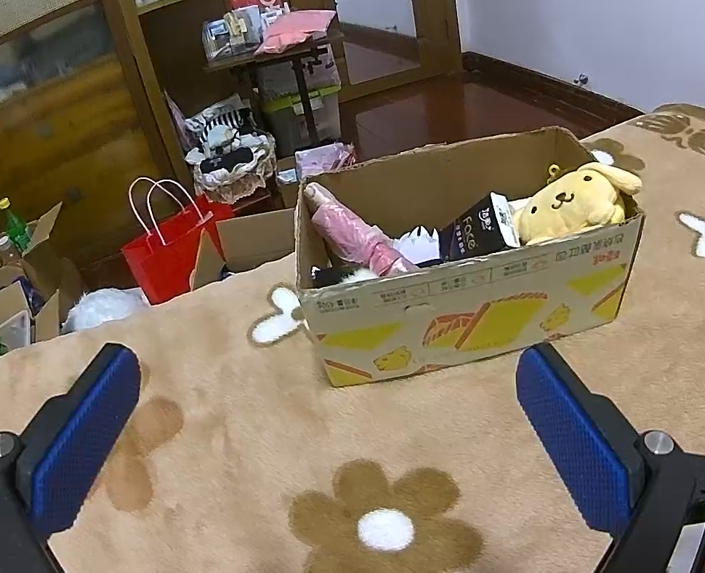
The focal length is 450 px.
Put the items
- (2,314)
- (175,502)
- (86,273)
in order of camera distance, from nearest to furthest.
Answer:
(175,502) < (2,314) < (86,273)

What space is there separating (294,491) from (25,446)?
0.827ft

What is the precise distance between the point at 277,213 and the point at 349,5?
1428 mm

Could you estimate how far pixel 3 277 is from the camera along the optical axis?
0.788 metres

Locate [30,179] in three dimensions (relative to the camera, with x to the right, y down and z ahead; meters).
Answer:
(-0.997, -0.294, 1.103)

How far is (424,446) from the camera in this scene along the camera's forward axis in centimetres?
30.1

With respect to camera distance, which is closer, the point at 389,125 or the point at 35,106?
the point at 35,106

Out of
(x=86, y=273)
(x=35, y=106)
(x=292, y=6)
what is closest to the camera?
(x=35, y=106)

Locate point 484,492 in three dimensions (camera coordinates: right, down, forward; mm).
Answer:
(87, 138, 265)

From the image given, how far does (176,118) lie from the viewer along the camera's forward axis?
124.1cm

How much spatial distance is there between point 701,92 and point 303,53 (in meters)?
1.318

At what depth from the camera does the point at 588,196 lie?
27.1 cm

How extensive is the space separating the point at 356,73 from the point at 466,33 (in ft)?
2.157

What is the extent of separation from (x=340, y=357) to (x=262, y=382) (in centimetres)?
8.2

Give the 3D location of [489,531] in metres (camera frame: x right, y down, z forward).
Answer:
(0.086, 0.157, 0.244)

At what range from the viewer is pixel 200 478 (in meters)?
0.300

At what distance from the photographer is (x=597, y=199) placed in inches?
10.49

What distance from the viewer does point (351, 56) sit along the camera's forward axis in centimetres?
190.8

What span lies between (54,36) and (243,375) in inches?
47.66

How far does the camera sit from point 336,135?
166.4 cm

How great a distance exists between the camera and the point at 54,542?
0.254 meters

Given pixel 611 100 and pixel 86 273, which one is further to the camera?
pixel 611 100

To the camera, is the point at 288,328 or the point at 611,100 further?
the point at 611,100
